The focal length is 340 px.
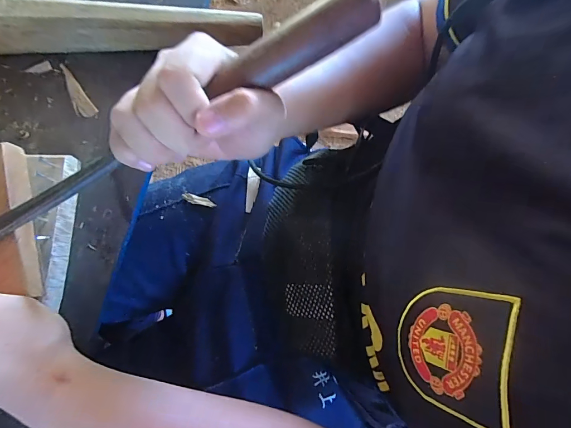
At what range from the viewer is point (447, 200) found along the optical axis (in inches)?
8.26

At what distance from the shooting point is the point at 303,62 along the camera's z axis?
0.691 feet

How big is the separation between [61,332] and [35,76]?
0.255m

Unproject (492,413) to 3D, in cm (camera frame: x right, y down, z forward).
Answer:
(9.9, 9.6, 16.2)

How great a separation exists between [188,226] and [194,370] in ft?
0.561

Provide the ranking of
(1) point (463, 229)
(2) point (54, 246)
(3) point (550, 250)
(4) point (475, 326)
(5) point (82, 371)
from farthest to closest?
(2) point (54, 246), (5) point (82, 371), (1) point (463, 229), (4) point (475, 326), (3) point (550, 250)

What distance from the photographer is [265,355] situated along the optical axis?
14.96 inches

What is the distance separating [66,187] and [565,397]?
0.952 feet

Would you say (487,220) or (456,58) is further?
(456,58)

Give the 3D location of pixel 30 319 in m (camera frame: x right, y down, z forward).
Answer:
(-0.161, 0.066, 0.217)

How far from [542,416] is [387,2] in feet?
4.822

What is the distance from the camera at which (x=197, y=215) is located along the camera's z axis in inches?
17.09

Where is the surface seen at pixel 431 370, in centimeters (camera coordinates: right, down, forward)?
(8.3, 8.9, 19.2)

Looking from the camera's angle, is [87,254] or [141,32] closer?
[87,254]

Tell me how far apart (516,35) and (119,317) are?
45.1 centimetres

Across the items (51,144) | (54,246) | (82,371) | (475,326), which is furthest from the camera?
(51,144)

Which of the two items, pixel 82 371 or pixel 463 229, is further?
pixel 82 371

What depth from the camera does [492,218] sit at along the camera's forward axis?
0.591 feet

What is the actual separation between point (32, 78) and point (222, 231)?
0.248 meters

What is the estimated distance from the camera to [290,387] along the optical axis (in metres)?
0.356

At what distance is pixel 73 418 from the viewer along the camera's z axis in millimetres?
218

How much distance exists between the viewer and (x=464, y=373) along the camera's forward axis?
17.3cm

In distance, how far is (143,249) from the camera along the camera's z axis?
16.93 inches
